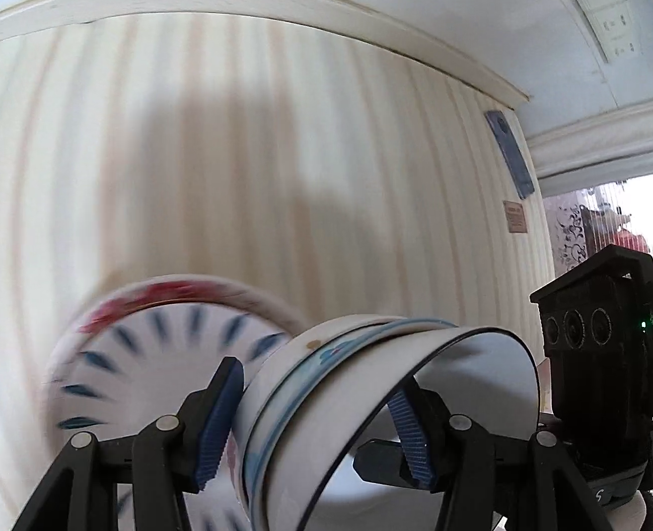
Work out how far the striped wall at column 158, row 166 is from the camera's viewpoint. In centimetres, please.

18.6

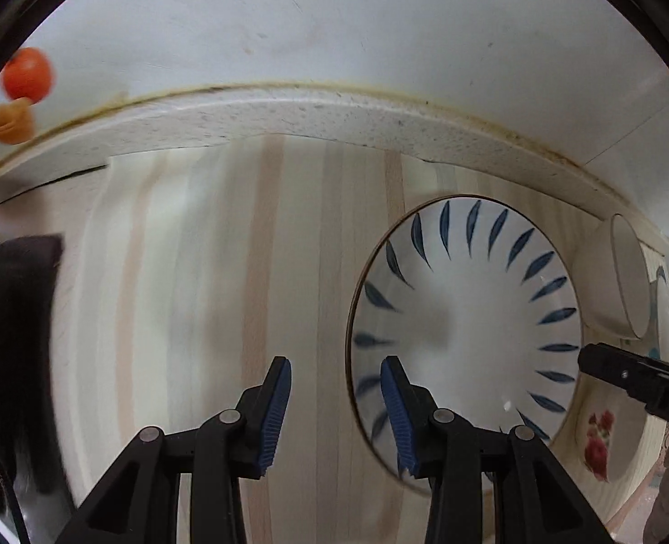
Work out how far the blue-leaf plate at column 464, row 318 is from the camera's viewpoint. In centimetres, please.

15.3

